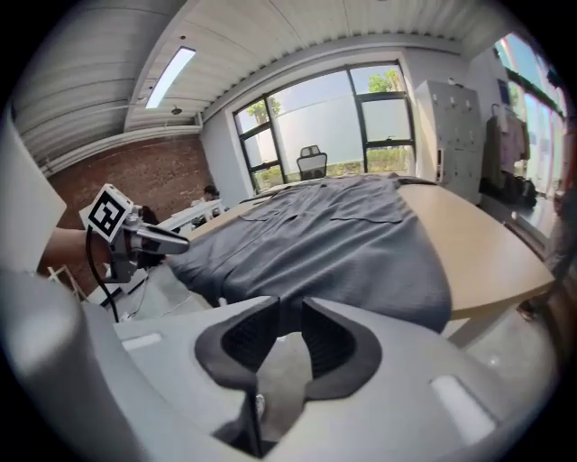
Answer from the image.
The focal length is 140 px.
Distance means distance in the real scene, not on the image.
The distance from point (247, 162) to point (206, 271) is 352 cm.
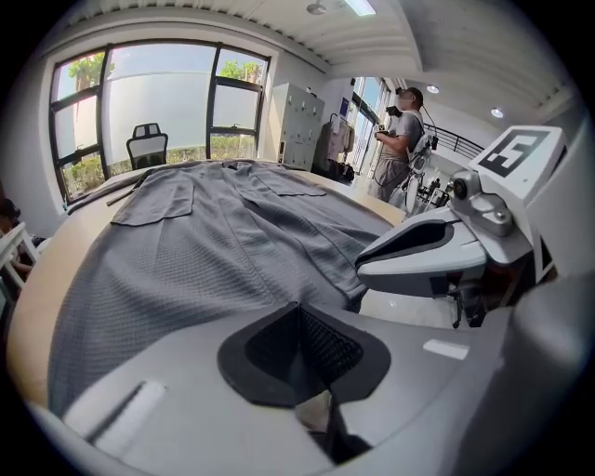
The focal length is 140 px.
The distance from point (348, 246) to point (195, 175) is 47 cm.
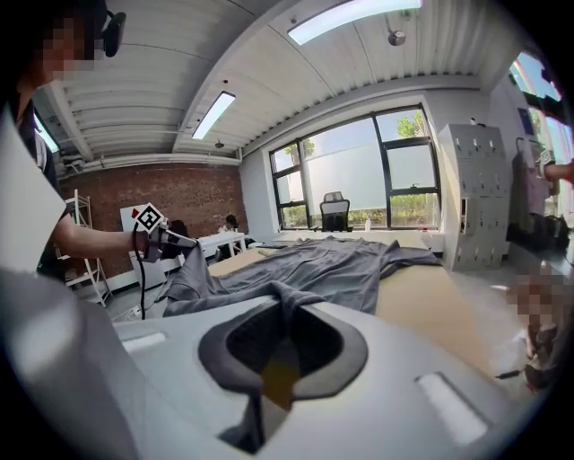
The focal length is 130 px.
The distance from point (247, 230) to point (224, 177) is 175 cm.
